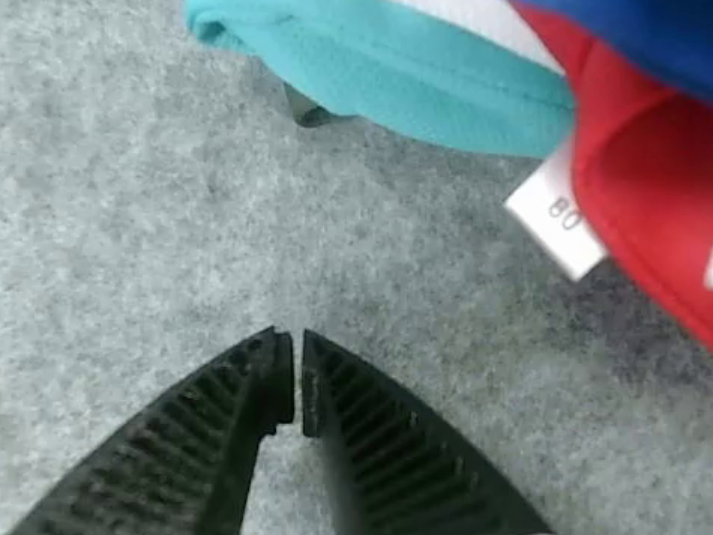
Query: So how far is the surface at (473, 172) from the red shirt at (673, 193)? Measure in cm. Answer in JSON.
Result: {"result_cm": 6.7}
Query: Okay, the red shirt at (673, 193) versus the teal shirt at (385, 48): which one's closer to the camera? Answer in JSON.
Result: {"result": "red shirt"}
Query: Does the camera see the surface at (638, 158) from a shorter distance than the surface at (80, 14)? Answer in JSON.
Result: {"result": true}
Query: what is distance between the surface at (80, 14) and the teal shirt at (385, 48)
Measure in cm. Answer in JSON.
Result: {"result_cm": 7.2}
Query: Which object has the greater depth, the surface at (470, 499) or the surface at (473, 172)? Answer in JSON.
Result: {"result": "surface at (473, 172)"}
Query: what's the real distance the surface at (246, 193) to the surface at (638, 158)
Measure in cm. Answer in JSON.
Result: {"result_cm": 8.1}
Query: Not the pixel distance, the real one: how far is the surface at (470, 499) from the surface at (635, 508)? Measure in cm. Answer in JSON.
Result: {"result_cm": 6.3}
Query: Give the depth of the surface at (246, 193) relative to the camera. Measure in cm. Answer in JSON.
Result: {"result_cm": 13.7}
